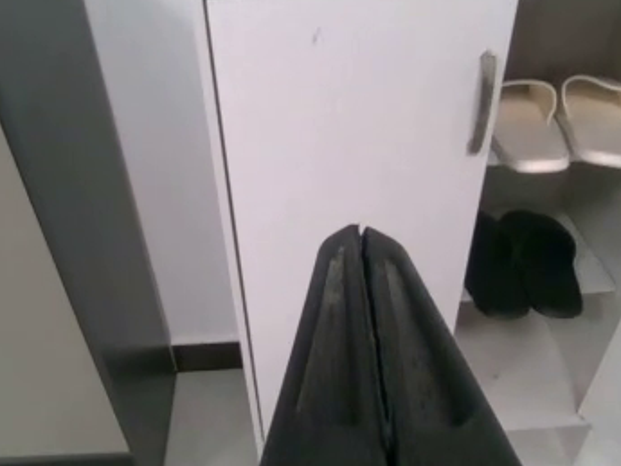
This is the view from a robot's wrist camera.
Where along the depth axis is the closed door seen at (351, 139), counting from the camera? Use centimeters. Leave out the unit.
51.6
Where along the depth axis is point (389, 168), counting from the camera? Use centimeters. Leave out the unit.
53.3
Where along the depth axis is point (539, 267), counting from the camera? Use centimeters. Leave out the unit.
72.5
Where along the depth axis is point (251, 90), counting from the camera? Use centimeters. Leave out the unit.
48.5
